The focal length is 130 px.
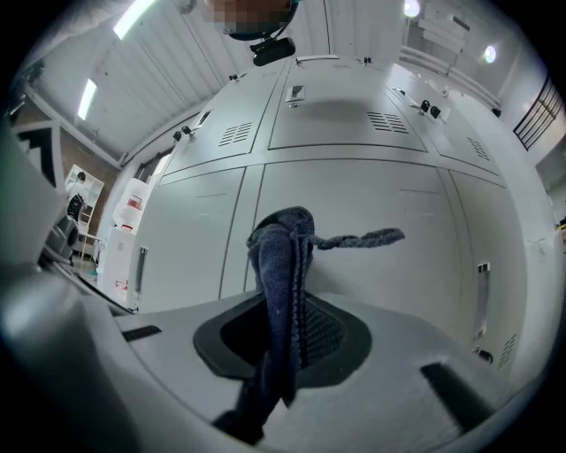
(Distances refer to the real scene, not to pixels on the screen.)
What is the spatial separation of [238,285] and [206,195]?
5.84 inches

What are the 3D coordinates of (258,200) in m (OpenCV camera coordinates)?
(-0.033, -0.029, 0.169)

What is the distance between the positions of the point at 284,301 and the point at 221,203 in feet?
0.519

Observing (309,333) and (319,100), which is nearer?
(309,333)

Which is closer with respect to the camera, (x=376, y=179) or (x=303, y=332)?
(x=303, y=332)

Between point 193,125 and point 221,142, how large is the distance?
9.83 inches

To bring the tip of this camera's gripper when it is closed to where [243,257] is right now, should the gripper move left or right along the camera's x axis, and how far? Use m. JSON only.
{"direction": "left", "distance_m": 0.040}

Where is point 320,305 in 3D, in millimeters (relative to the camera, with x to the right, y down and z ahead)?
(22, 51, 73)

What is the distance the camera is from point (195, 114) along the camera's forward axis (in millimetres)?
1399

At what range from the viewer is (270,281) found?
0.282ft

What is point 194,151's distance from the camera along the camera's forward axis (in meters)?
0.258

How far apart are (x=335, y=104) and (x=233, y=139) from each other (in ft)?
0.716

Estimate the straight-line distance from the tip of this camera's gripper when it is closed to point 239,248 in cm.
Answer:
7.0

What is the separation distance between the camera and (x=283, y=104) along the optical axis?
0.793ft

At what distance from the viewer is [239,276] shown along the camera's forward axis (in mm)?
143

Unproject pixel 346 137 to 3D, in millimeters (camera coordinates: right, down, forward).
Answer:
(95, -131, 173)

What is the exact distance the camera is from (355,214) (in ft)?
0.446

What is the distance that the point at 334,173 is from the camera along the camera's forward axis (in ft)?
0.515

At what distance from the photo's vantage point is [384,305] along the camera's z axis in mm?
101

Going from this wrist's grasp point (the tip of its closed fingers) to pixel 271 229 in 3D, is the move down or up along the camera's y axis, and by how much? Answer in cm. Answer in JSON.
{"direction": "up", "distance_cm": 4.8}

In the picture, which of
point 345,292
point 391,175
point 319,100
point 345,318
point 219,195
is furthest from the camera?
point 319,100

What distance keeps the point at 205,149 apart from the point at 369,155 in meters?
0.311

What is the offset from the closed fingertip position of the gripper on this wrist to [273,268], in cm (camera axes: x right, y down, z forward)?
(0.0, -2.2, -1.8)

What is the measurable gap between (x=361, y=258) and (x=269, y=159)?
0.178 m

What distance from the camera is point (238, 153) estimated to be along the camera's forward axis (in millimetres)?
211

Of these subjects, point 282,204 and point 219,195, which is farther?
point 219,195

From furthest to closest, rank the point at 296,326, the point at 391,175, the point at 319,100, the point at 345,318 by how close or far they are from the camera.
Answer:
the point at 319,100
the point at 391,175
the point at 296,326
the point at 345,318
